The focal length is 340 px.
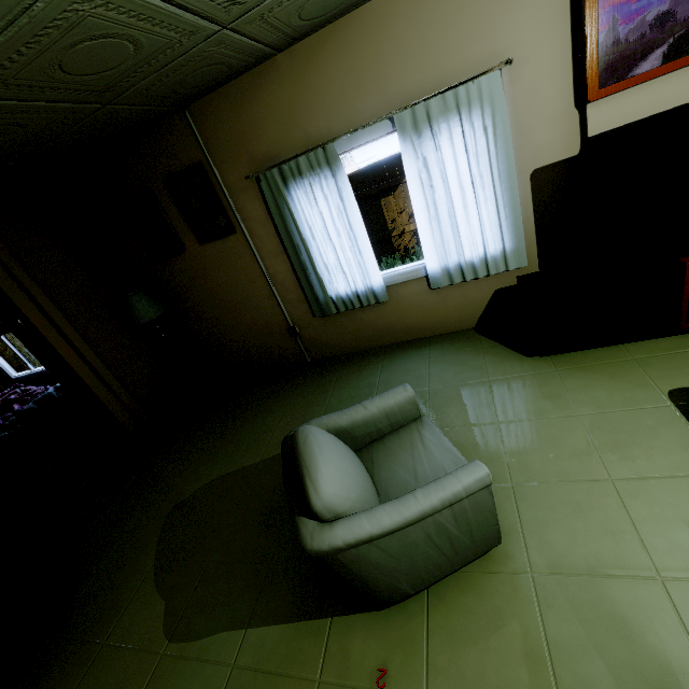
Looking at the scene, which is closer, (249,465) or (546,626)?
(546,626)

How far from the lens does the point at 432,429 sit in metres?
2.02

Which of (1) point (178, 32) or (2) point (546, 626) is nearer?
(2) point (546, 626)

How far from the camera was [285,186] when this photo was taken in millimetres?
3211

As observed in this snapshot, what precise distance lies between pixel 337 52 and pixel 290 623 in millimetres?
3829

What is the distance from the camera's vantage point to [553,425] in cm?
230

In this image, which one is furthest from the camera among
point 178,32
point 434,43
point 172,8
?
point 434,43

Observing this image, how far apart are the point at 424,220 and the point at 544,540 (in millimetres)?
2531

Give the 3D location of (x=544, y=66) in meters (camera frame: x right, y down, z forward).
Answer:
(1.42, -1.97, 2.44)

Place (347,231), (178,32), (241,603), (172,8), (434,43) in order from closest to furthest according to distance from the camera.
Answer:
(172,8) < (178,32) < (241,603) < (434,43) < (347,231)

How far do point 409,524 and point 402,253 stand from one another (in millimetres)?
7481

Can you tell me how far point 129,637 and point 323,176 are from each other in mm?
3626

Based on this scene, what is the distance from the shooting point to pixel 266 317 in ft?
13.5

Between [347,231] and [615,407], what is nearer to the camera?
[615,407]

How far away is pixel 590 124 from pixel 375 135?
1573mm

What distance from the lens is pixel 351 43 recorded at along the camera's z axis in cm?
259

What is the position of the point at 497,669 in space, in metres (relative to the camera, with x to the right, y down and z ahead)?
(0.64, 1.35, 1.43)

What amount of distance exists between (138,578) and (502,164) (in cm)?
416

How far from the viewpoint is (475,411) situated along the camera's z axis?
2.65 meters

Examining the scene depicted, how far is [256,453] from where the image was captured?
3.16 meters

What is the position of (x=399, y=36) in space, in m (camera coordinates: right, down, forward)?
(0.40, -2.25, 2.51)

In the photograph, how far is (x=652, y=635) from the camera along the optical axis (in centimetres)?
135

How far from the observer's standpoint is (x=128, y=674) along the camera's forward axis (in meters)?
1.93
